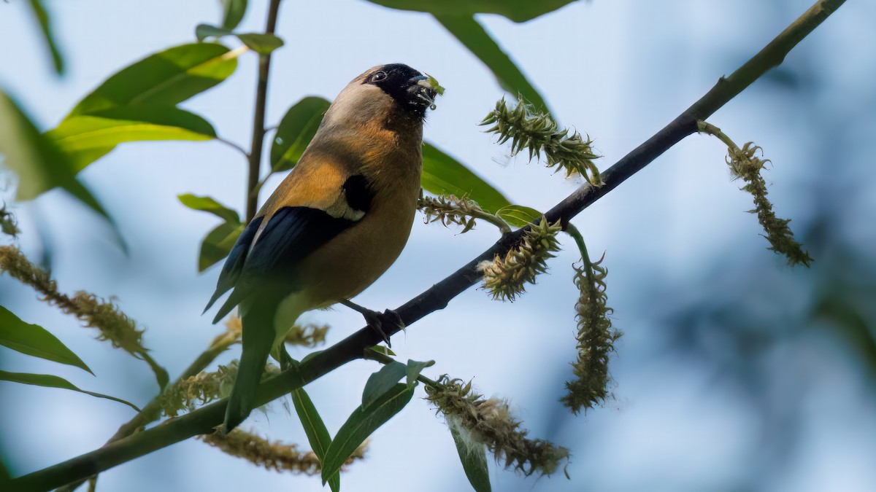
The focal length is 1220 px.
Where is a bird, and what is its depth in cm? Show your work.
Pixel: (328, 221)
Opposite edges: (223, 431), (417, 71)
Apparent size = √((417 - 223)² + (431 - 71)²) = 409 px
Physical size ≈ 14.0 cm
Depth = focal length · physical size / apparent size = 1220 · 14.0 / 409 = 41.8 cm
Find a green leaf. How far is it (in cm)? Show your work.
Pixel: (162, 78)
Opposite edges: (67, 116), (239, 53)
Apparent size = √((239 - 67)² + (116 - 53)²) = 183 px
Physical size ≈ 6.1 cm
Depth = focal length · physical size / apparent size = 1220 · 6.1 / 183 = 40.7 cm
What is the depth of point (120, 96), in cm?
39.7
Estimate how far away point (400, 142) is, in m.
0.454
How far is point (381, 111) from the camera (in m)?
0.472
